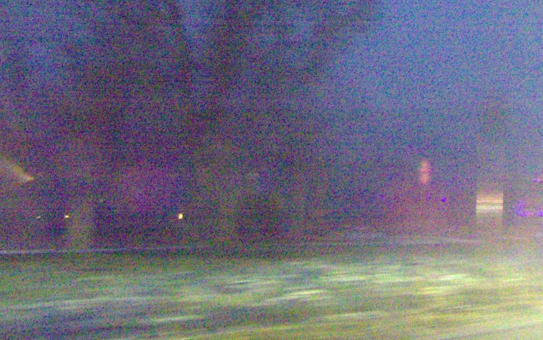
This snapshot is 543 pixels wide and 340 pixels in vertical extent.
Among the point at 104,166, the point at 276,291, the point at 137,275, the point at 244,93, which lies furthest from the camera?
the point at 104,166

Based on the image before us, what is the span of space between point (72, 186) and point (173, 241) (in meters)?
5.98

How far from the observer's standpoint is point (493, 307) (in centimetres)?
717

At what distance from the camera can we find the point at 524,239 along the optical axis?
1679cm

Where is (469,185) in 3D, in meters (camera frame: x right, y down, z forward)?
(12.12, 0.89, 36.78)

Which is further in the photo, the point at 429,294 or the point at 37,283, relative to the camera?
the point at 37,283

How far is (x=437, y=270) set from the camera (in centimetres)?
1035

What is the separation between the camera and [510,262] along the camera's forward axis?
11719 mm

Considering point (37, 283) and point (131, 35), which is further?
point (131, 35)

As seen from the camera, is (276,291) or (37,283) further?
(37,283)

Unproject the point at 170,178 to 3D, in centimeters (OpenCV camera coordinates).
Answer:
(-400, 35, 2497)

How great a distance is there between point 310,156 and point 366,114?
93.2 inches

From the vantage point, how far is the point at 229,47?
1631cm

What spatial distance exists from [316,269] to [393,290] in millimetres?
2281

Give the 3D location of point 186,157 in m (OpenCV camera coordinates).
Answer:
(-3.21, -0.47, 23.96)

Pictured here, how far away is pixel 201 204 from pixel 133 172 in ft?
12.6

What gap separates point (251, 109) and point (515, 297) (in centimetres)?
904

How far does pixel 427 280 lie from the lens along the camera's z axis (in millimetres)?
9008

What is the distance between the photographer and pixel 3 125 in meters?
27.0

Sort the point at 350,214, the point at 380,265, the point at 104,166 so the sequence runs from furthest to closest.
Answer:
the point at 350,214 → the point at 104,166 → the point at 380,265

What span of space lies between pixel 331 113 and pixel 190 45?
9419 millimetres

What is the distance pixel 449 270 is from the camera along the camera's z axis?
33.3 feet

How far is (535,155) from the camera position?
15092 millimetres
